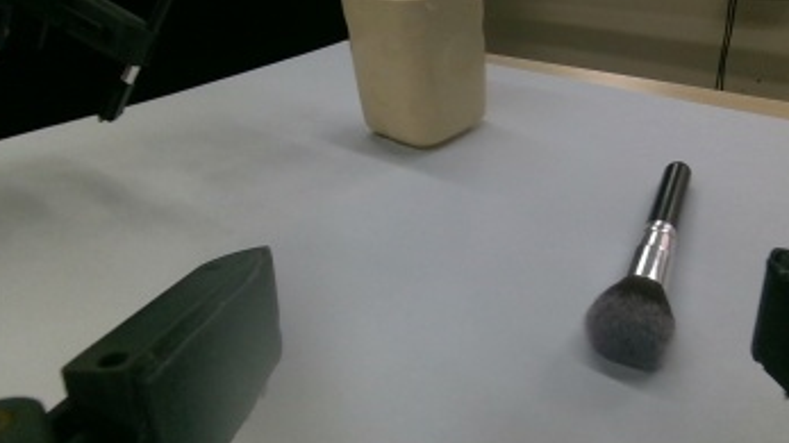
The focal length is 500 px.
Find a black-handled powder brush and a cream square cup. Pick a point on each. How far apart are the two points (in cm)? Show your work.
Black-handled powder brush: pixel (628, 323), depth ≈ 18.9 cm
Cream square cup: pixel (412, 14), depth ≈ 31.7 cm
Offset in the image plane ≈ 20.0 cm
Depth offset = 31.7 - 18.9 = 12.8 cm
Distance = √(offset in the image plane² + depth offset²) = √(20.0² + 12.8²) = 23.7 cm
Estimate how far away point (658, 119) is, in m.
0.398
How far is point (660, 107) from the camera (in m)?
0.420
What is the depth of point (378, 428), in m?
0.183
